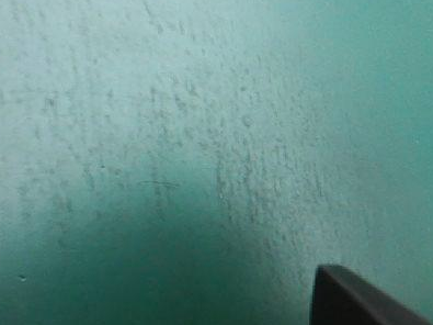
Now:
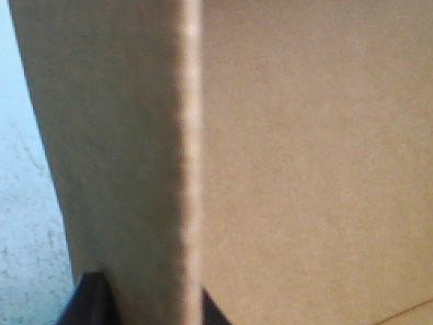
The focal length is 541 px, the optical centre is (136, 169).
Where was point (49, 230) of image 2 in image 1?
[153, 85]
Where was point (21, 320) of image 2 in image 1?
[118, 172]
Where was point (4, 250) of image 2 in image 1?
[109, 93]
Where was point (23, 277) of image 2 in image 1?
[124, 128]
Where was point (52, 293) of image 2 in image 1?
[148, 153]
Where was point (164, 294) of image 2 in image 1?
moved
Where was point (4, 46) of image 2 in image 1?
out of view
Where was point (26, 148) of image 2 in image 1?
out of view
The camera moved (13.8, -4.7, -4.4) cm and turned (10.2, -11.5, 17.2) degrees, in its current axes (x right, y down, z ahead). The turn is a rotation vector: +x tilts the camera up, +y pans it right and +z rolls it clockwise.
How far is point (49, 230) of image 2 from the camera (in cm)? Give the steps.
In image 1: (153, 85)
Lens distortion: small
Without the rotation = (153, 85) rotated by (-10.2, 11.5, -17.2) degrees = (250, 162)
Parallax in x = 250 − 49 = 201 px
Pixels from centre = 250 − 136 = 114 px
Depth = (focal length × move right − pixels from centre × move ahead) ÷ parallax = (541 × 13.8 − 114 × (-4.4)) ÷ 201 = (7465.8 − (-501.6)) ÷ 201 = 7967.4 ÷ 201 = 39.6 cm
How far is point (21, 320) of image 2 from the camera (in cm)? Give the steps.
In image 1: (118, 172)
Lens distortion: small
Without the rotation = (118, 172) rotated by (-10.2, 11.5, -17.2) degrees = (243, 258)
Parallax in x = 243 − 21 = 222 px
Pixels from centre = 243 − 136 = 107 px
Depth = (focal length × move right − pixels from centre × move ahead) ÷ parallax = (541 × 13.8 − 107 × (-4.4)) ÷ 222 = (7465.8 − (-470.8)) ÷ 222 = 7936.6 ÷ 222 = 35.8 cm
